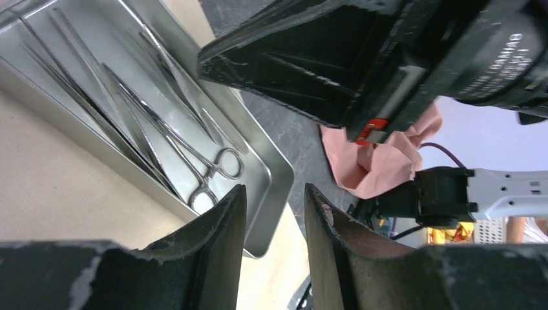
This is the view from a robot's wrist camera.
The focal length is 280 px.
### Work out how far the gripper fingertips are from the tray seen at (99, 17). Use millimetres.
144 mm

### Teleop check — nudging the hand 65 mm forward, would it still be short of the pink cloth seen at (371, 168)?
yes

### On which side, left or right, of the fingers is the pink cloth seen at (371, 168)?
right

